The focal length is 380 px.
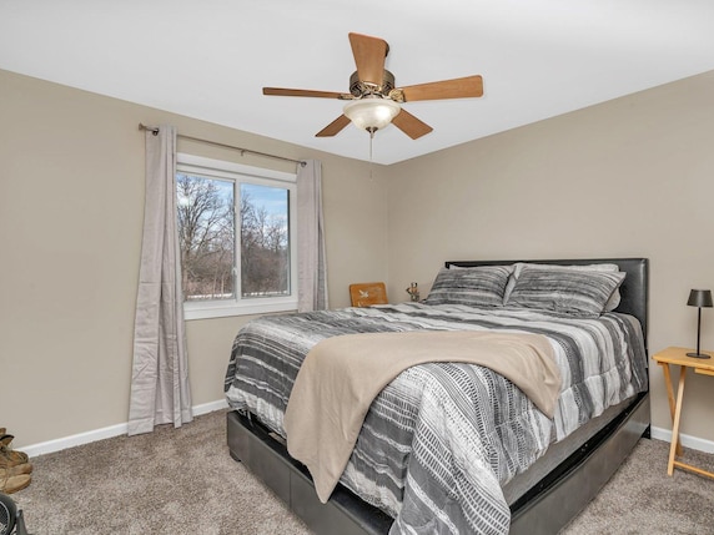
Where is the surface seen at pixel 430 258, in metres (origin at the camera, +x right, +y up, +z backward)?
(0.81, 0.10, -4.12)

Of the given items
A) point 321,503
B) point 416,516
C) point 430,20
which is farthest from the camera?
point 430,20

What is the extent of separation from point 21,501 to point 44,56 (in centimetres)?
248

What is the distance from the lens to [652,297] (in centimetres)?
257

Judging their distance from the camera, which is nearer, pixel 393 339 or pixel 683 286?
pixel 393 339

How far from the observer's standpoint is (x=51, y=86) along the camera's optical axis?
256cm

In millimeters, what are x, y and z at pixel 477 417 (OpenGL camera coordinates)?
(379, -470, -1166)

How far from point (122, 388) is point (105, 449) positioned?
0.42 meters

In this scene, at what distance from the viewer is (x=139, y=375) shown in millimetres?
2806

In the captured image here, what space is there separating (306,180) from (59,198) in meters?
1.94

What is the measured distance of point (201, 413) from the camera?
314 centimetres

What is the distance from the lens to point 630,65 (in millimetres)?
2277

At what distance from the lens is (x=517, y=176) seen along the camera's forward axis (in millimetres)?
3319

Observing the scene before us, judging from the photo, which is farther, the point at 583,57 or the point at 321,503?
the point at 583,57

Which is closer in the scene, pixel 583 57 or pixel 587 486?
pixel 587 486

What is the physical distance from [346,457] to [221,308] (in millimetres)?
2279

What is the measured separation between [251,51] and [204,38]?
253 millimetres

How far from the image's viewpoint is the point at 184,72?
2444 mm

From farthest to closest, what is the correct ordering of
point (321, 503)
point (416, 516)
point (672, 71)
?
point (672, 71) > point (321, 503) > point (416, 516)

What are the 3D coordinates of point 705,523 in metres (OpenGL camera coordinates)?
(1.61, -1.18, -1.68)

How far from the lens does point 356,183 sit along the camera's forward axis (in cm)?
432

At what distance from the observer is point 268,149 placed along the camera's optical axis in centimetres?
358

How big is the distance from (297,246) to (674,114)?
315cm
